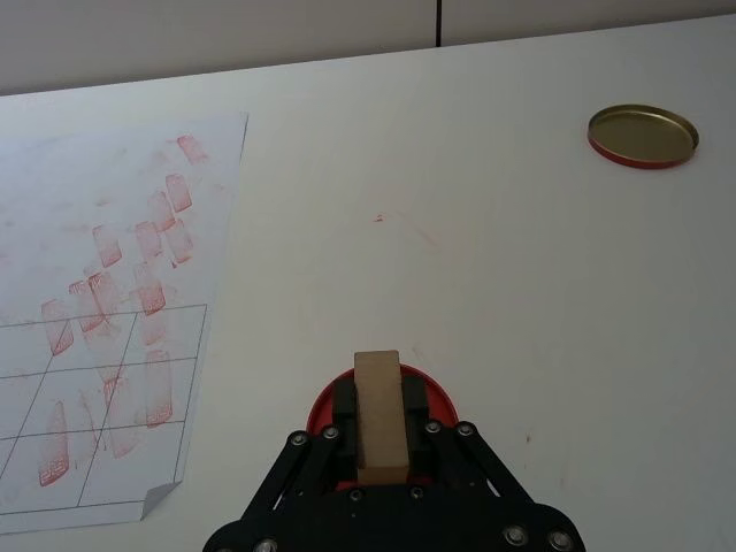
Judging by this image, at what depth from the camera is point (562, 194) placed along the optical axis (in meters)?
0.282

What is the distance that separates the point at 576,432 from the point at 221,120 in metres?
0.326

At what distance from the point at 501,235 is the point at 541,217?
28 mm

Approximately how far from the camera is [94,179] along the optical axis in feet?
1.077

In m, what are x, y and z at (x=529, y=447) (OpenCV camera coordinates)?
(0.069, 0.072, 0.189)

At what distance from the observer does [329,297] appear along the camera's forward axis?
24.9 centimetres

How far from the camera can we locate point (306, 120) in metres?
0.349

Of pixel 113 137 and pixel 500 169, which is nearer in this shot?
pixel 500 169

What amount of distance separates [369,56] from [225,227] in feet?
0.709

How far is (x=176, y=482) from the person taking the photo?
19.3 centimetres

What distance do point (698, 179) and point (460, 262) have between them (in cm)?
16.5

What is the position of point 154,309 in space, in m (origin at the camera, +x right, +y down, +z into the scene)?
(-0.118, 0.019, 0.253)

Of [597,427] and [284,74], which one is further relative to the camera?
[284,74]

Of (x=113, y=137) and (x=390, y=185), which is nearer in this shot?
(x=390, y=185)

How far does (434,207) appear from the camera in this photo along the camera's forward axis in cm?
28.4

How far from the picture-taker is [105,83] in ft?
1.375

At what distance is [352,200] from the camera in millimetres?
294

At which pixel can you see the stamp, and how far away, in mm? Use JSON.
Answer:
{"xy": [380, 413], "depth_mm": 157}
